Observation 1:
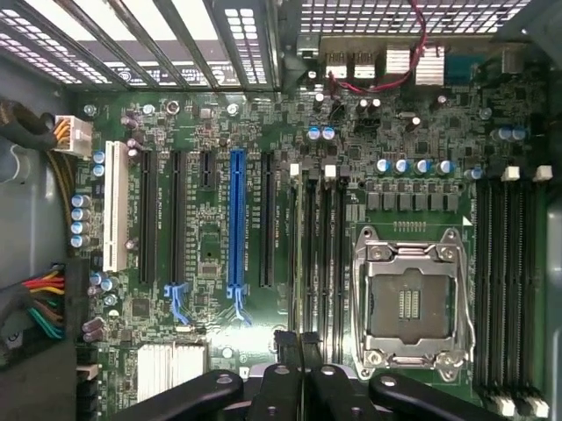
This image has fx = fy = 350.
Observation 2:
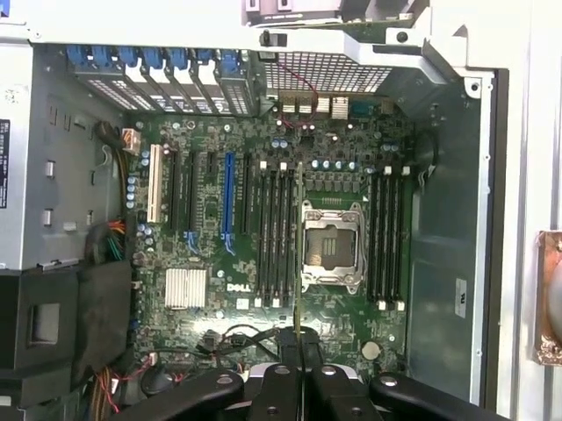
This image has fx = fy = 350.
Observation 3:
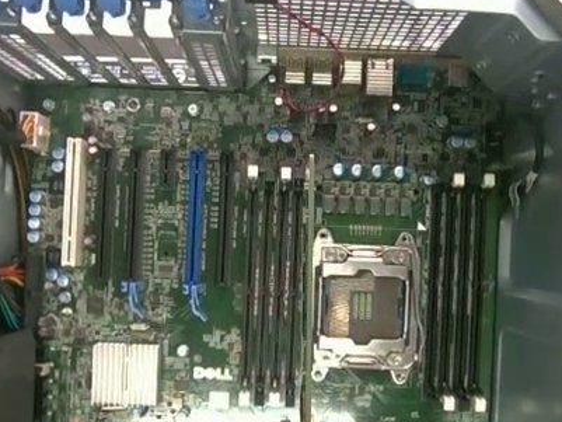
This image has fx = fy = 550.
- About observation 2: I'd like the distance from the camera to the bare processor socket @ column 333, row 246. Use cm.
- It's about 38.9 cm away.
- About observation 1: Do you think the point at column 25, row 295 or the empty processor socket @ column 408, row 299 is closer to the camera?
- Pretty sure it's the point at column 25, row 295.
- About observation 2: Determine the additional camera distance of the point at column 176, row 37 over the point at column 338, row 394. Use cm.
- I'd say 15.6 cm.
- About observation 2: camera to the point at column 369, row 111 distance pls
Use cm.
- Approximately 39.0 cm.
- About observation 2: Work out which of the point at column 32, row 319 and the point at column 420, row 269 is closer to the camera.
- The point at column 32, row 319 is closer.
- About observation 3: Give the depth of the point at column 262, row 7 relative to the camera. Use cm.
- 29.3 cm, roughly.
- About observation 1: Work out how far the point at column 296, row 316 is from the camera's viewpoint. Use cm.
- That's 23.0 cm.
